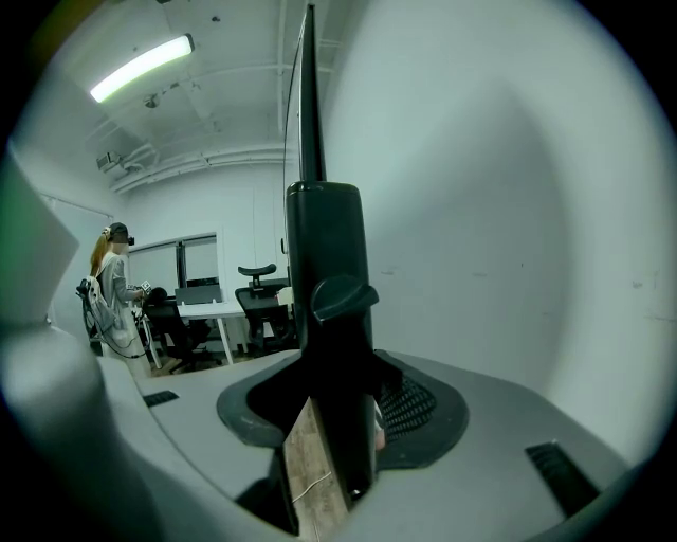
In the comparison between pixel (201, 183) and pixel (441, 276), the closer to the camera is pixel (441, 276).
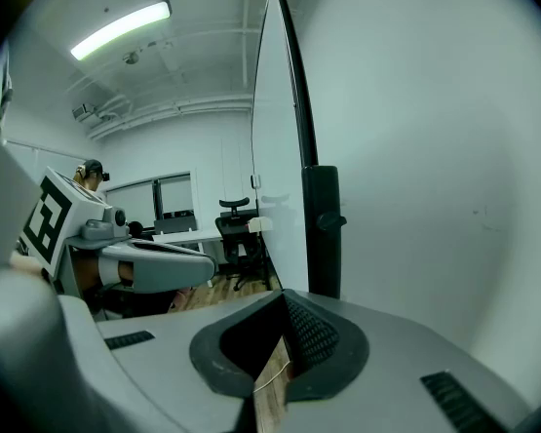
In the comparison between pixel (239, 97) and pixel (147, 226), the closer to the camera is pixel (239, 97).
